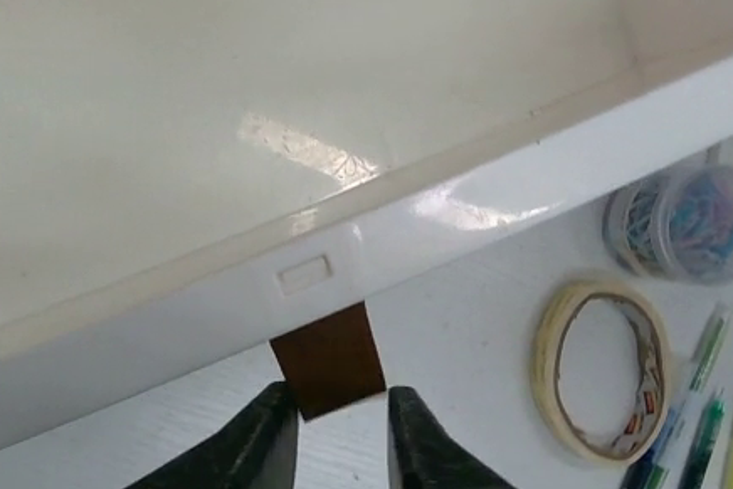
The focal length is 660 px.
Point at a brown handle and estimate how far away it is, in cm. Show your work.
Position in the image: (326, 362)
Endpoints: (288, 382), (375, 345)
Apparent span = sqrt((375 - 288)^2 + (382 - 345)^2) = 95 px
Physical span: about 1.9 cm
Distance = focal length * physical span / apparent span = 660 * 1.9 / 95 = 13.2 cm
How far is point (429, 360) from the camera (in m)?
0.35
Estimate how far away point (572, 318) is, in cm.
35.0
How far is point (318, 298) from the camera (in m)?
0.11
